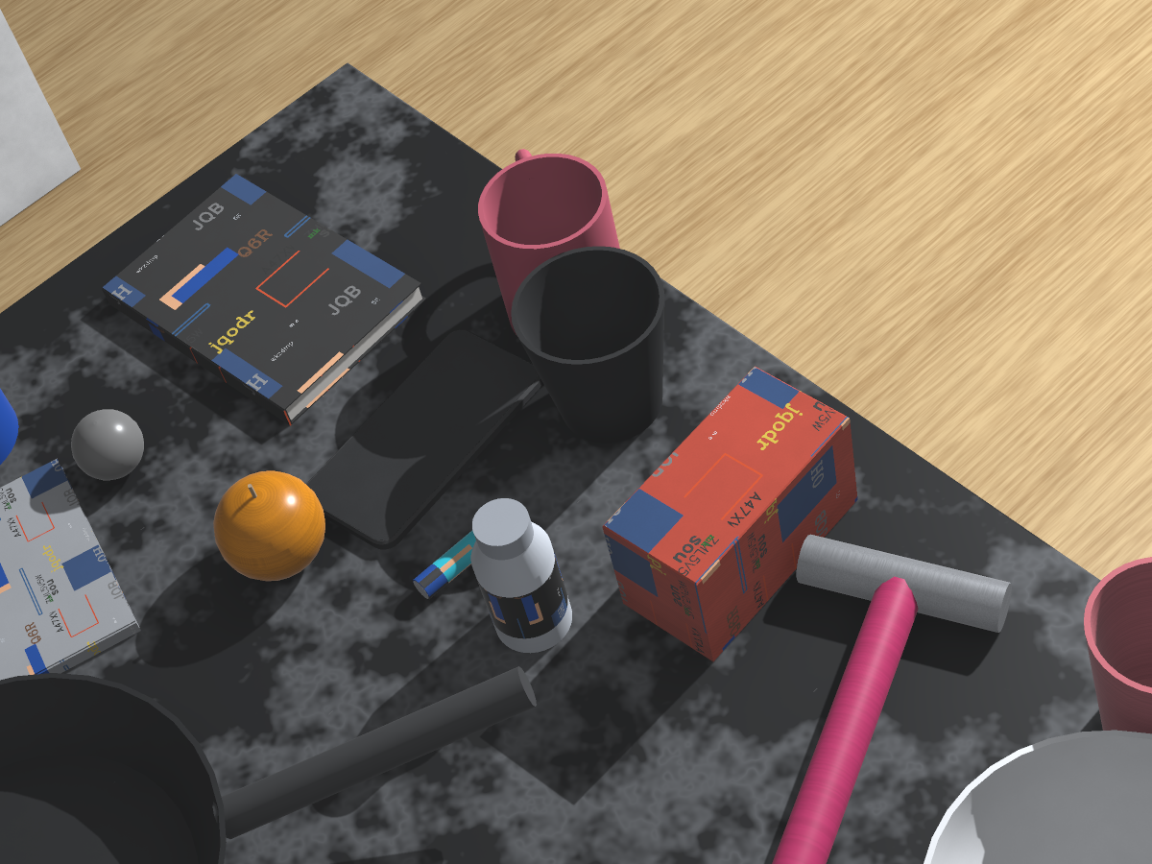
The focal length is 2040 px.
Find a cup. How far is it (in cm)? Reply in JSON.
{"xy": [592, 324], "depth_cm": 120.0}
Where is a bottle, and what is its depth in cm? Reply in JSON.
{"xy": [519, 577], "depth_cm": 105.6}
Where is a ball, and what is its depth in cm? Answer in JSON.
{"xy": [107, 444], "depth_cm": 120.3}
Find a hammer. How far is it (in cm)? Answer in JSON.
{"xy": [872, 668], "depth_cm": 104.0}
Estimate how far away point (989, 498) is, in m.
2.167
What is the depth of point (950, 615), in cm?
106.4
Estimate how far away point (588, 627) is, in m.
1.114
